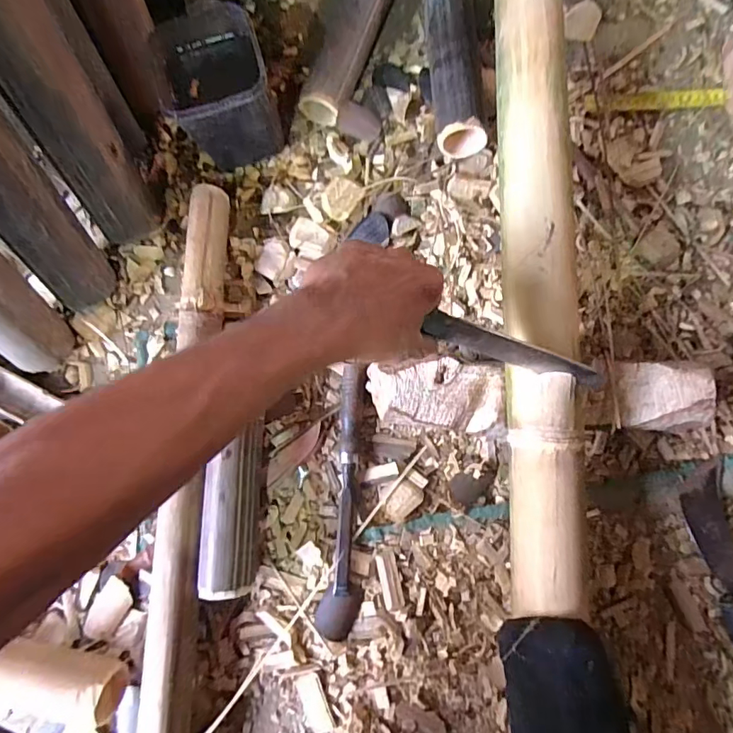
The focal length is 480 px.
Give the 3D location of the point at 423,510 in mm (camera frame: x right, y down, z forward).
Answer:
(62, 155, 513)

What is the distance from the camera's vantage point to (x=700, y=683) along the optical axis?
47.3cm

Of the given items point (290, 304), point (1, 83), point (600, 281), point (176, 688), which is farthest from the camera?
point (600, 281)

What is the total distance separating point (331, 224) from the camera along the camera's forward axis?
0.564 m

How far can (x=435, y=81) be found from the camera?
1.719ft

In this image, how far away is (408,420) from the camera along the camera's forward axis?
1.616 feet

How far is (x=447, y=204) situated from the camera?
55.1 cm

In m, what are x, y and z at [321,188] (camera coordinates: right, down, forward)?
(-0.055, -0.217, 0.575)

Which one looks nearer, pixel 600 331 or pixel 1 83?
pixel 1 83

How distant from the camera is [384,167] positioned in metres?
0.574

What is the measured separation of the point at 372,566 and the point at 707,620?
339 mm

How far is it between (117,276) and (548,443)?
20.49 inches

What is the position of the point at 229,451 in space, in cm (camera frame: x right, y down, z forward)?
(-13.7, 8.5, 47.8)

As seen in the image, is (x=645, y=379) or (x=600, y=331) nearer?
(x=645, y=379)

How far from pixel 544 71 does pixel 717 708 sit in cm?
63.6

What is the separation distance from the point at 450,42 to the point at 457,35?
1.0 centimetres

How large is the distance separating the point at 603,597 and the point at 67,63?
0.717 meters

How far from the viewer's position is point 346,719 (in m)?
0.486

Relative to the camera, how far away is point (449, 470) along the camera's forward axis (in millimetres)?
523

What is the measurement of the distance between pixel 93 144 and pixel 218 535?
40.3 cm

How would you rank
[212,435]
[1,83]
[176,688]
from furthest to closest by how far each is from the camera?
[176,688], [1,83], [212,435]

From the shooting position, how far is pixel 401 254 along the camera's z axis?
355 millimetres

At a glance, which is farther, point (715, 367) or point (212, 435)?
point (715, 367)
